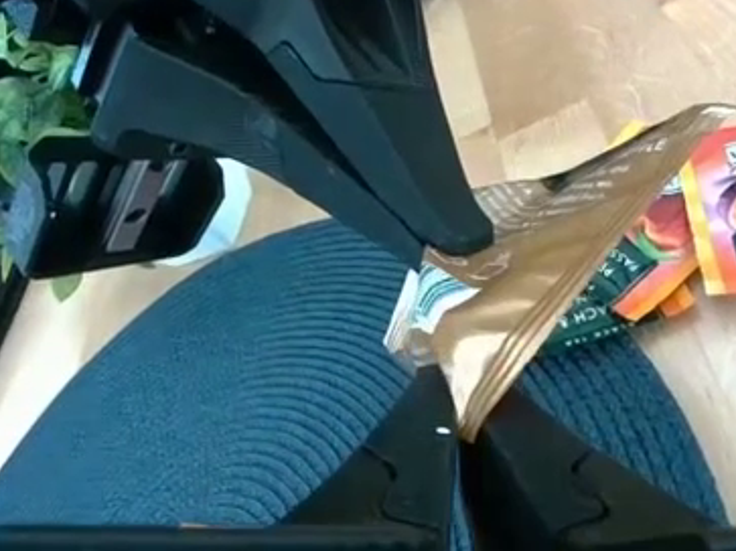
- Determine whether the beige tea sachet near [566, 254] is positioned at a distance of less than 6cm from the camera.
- no
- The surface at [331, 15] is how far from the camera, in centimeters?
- approximately 12.8cm
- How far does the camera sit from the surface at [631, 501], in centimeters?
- approximately 6.0cm
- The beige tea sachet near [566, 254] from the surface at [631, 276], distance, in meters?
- approximately 0.129m
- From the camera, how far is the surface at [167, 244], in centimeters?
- approximately 20.7cm
